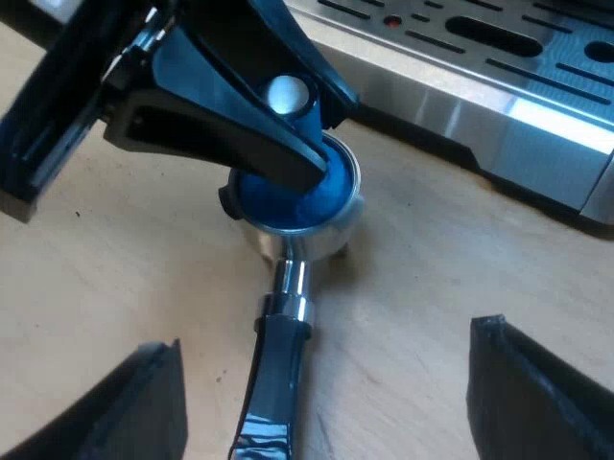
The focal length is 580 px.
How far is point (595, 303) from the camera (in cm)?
29.1
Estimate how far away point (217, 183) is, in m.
0.349
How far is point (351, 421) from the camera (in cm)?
26.2
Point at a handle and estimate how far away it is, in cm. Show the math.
Position in the image: (265, 431)
Edge pixels: (248, 385), (297, 395)
Apparent size = √((297 − 248)² + (395 − 385)²) = 50 px
Physical size ≈ 2.1 cm
Depth = focal length × physical size / apparent size = 580 × 2.1 / 50 = 24.4 cm
